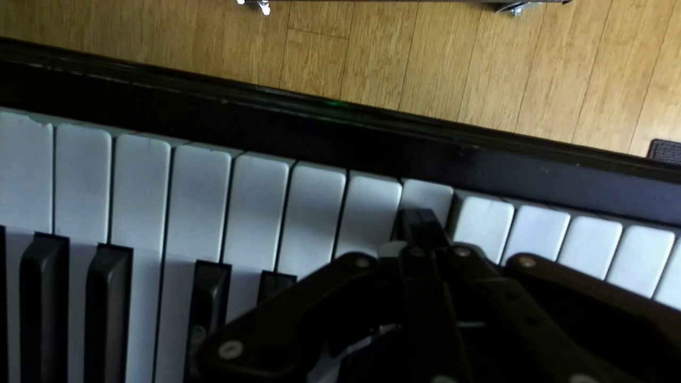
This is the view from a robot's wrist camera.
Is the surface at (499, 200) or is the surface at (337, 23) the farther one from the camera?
The surface at (337, 23).
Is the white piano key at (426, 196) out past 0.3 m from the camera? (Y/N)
N.
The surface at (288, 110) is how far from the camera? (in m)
Approx. 0.17 m.
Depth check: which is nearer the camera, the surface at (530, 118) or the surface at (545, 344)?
The surface at (545, 344).
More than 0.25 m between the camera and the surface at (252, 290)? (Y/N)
N.
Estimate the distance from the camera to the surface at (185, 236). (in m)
Approx. 0.17 m.
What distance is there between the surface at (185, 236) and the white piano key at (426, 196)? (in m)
Approx. 0.10 m.
